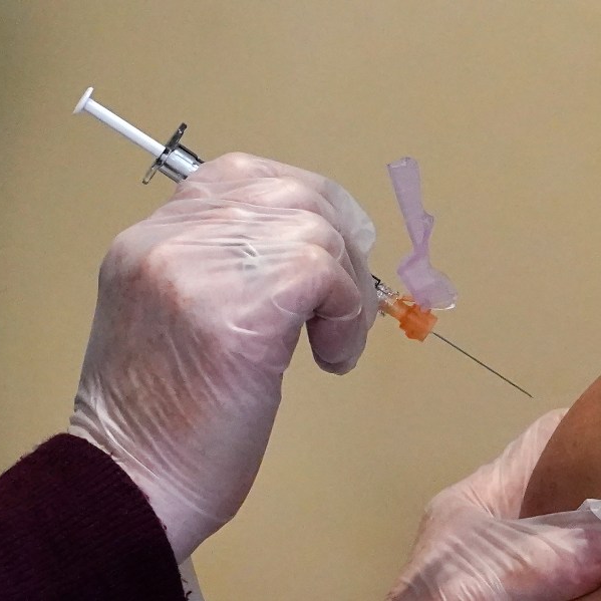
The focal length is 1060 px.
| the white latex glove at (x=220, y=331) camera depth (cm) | 31.7 |
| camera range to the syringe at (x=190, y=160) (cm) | 36.0 |
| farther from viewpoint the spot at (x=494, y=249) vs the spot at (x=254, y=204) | spot at (x=494, y=249) |
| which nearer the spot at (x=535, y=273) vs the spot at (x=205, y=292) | spot at (x=205, y=292) |
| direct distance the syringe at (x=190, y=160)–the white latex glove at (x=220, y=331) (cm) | 7.3 |
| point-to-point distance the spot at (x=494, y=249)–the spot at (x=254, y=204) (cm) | 21.0 |
